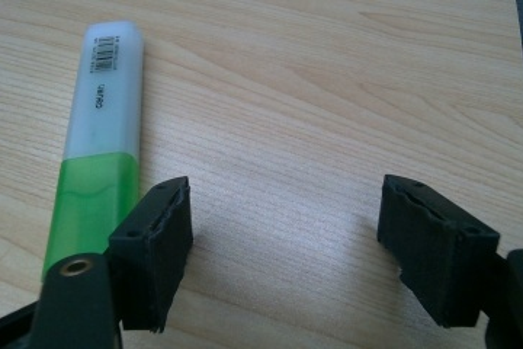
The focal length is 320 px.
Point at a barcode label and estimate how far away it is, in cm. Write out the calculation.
Pixel: (108, 42)
Opposite edges: (92, 54), (116, 54)
Apparent size = 116 - 92 = 24 px
True size ≈ 1.0 cm
Depth = focal length * true size / apparent size = 320 * 1.0 / 24 = 13.3 cm
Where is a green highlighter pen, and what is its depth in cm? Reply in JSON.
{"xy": [96, 195], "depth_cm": 9.7}
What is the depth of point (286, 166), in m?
0.121
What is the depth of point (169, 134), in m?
0.130
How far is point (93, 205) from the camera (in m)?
0.096
